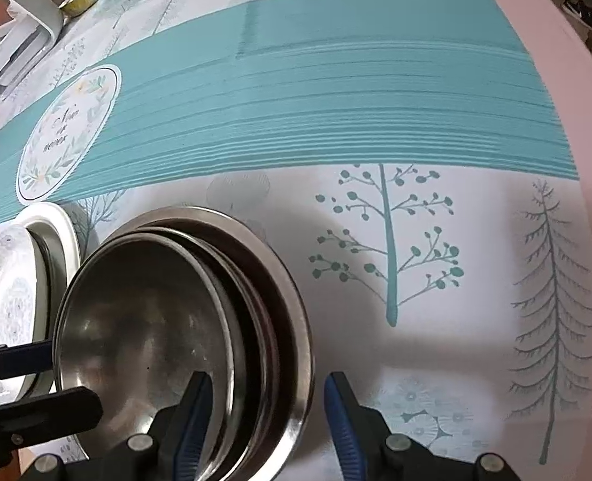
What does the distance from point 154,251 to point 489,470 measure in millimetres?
143

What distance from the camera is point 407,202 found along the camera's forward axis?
17.5 centimetres

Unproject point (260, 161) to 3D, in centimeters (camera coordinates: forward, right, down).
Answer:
(20.9, -2.2, -5.2)

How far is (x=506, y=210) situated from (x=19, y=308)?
39.2 cm

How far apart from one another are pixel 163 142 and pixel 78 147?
0.433 ft

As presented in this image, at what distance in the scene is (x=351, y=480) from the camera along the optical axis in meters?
0.066

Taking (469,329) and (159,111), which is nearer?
(469,329)

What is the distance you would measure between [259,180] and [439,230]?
0.112 m

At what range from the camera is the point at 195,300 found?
0.143 metres

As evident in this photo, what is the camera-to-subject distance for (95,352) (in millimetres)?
136

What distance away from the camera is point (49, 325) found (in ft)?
0.628

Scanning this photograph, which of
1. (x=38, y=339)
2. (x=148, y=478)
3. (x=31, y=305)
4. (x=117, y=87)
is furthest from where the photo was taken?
(x=117, y=87)

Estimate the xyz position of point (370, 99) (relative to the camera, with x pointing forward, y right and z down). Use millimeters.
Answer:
(203, 51, -96)

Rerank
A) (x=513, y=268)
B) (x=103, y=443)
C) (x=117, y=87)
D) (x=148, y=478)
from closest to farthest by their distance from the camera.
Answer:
1. (x=148, y=478)
2. (x=103, y=443)
3. (x=513, y=268)
4. (x=117, y=87)

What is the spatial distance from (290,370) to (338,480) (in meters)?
0.087

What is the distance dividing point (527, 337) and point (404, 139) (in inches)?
5.23

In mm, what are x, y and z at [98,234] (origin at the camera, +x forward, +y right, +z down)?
(232, -159, -10)

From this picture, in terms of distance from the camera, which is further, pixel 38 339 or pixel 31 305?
pixel 31 305

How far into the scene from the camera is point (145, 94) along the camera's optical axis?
0.273 meters

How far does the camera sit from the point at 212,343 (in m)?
0.143

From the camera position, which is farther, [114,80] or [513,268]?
[114,80]

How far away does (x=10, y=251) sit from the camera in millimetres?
238

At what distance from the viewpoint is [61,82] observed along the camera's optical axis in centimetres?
36.7
